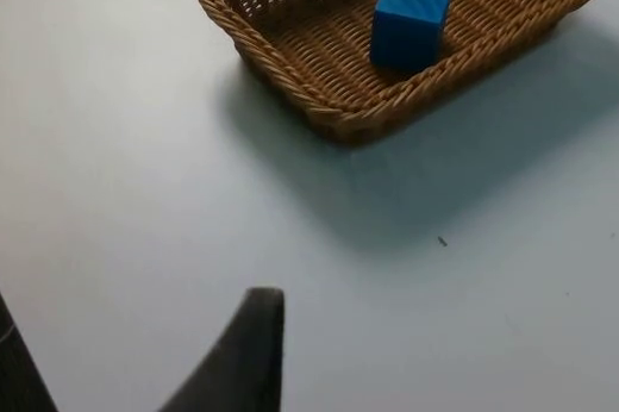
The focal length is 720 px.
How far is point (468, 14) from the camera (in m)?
0.618
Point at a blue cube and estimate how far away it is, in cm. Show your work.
Location: (413, 4)
Opposite edges: (374, 16), (442, 30)
Span in the image = √((442 - 374)² + (30 - 16)²) = 69 px
True span ≈ 5.0 cm
Distance = focal length × true span / span in the image = 720 × 5.0 / 69 = 52.2 cm
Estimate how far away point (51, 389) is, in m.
0.405
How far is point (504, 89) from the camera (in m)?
0.574
